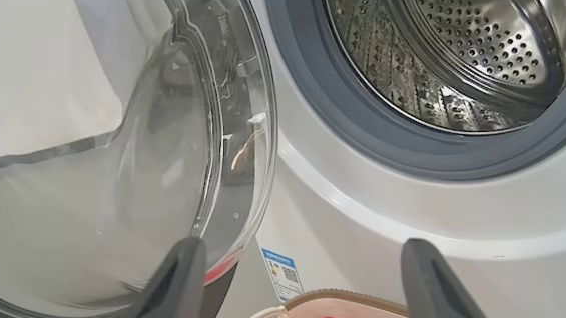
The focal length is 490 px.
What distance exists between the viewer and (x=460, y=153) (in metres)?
0.449

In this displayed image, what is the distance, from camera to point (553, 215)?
402mm

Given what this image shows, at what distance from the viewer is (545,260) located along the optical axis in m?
0.408

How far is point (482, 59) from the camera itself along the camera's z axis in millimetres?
695

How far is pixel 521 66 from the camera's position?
26.83 inches

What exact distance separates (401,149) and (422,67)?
10.60 inches

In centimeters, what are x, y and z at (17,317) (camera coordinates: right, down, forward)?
(-14.1, 8.4, 25.6)

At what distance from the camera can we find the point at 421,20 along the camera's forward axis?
699mm

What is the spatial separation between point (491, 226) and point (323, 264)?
0.788 feet

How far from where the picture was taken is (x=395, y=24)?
0.698 m

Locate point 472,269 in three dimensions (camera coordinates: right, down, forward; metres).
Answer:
(0.181, 0.107, 0.466)

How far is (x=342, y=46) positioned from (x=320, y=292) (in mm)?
291

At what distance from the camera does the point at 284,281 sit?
0.726m

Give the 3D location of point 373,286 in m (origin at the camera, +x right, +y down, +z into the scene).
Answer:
(0.106, 0.152, 0.579)

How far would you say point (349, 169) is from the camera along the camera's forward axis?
54.1cm

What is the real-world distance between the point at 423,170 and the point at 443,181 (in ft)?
0.072

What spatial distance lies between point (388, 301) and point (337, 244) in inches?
3.47
